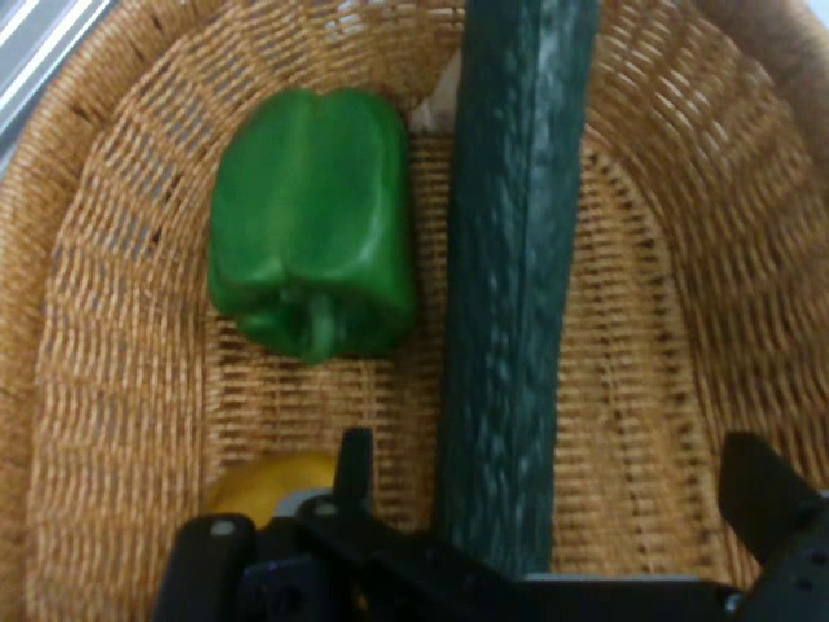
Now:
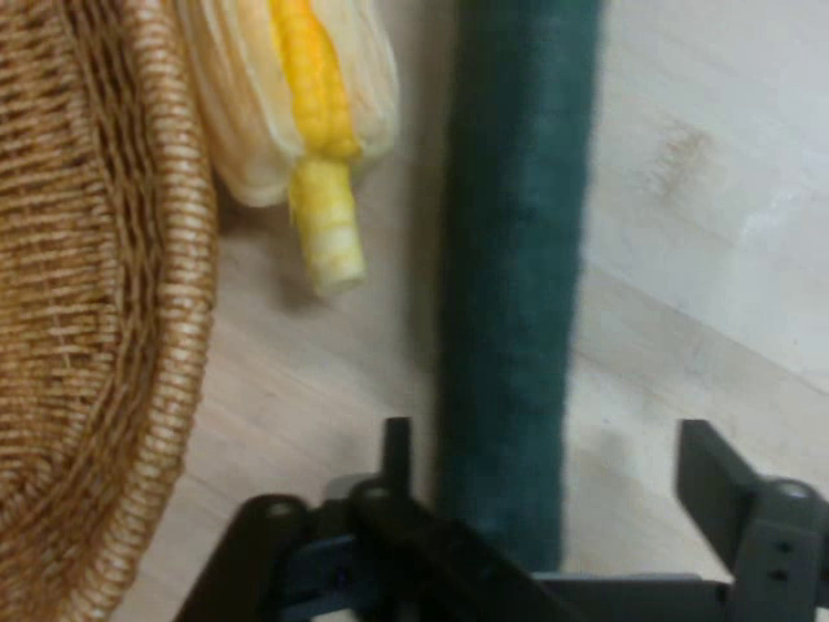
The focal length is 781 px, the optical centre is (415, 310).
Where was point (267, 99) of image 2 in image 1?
out of view
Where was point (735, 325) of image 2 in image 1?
out of view
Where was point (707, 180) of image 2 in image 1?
out of view
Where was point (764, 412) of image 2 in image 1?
out of view
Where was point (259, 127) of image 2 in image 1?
out of view
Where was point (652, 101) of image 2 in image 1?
out of view
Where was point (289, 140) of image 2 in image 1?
out of view
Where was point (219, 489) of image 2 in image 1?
out of view
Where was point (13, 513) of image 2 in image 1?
out of view
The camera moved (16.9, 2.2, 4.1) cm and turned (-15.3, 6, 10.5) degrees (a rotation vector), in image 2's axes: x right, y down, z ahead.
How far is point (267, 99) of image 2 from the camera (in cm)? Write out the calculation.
Same point in image 1: out of view, so can't triangulate
Estimated depth ≈ 18.2 cm
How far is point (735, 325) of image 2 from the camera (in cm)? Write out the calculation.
Same point in image 1: out of view, so can't triangulate
Estimated depth ≈ 22.5 cm
